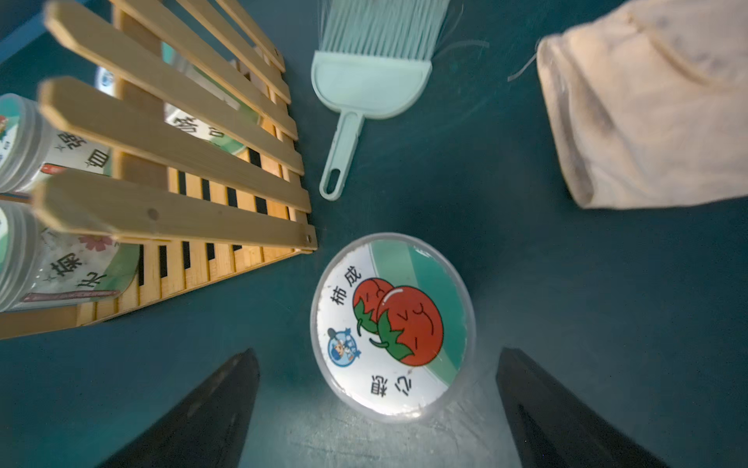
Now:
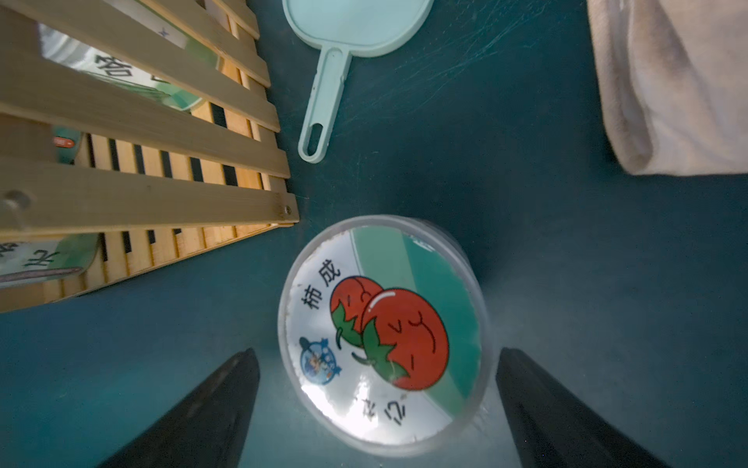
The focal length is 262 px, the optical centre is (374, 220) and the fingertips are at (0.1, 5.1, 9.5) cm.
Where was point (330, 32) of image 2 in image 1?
[348, 100]
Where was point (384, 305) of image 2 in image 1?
[394, 299]
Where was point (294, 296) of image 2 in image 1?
[324, 295]
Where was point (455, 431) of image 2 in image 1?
[450, 396]
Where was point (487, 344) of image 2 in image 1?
[471, 326]
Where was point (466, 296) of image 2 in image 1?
[454, 290]
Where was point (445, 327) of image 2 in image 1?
[440, 314]
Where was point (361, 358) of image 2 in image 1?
[377, 342]
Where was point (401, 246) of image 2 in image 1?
[407, 254]
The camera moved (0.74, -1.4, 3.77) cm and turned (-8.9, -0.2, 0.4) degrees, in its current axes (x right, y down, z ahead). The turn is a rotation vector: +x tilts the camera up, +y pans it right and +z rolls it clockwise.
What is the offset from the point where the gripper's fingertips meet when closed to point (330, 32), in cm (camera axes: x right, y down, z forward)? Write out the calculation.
In image 1: (348, 100)
Lens distortion: small
Without the rotation = (348, 100) rotated by (8.9, 0.2, -0.4) degrees = (346, 47)
Shift in x = 346 - 330 = 16 px
Pixels from centre = 346 - 374 = -28 px
Depth = (focal length × move right - pixels from centre × move ahead) / shift = (262 × 0.74 - (-28) × 3.77) / 16 = (193.88 - (-105.56)) / 16 = 299.44 / 16 = 18.7 cm
Right of the camera ≈ -3.2 cm
Down from the camera ≈ -12.4 cm
From the fingertips = (right, down, depth) - fingertips = (-3.2, -12.4, 18.7) - (0.1, 5.1, 9.5) = (-3.3, -17.5, 9.2) cm
Between the fingers? no
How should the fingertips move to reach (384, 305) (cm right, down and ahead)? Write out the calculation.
In image 1: (394, 299)
Lens distortion: small
Without the rotation = (394, 299) rotated by (8.9, 0.2, -0.4) degrees = (395, 256)
Shift in y = 256 - 305 = -49 px
Pixels from centre = 256 - 220 = 36 px
Depth = (focal length × move down - pixels from centre × move ahead) / shift = (262 × (-1.4) - 36 × 3.77) / (-49) = (-366.8 - 135.72) / (-49) = -502.52 / (-49) = 10.3 cm
Right of the camera ≈ 0.4 cm
Down from the camera ≈ 3.1 cm
From the fingertips = (right, down, depth) - fingertips = (0.4, 3.1, 10.3) - (0.1, 5.1, 9.5) = (0.3, -2.0, 0.8) cm
Between the fingers? no
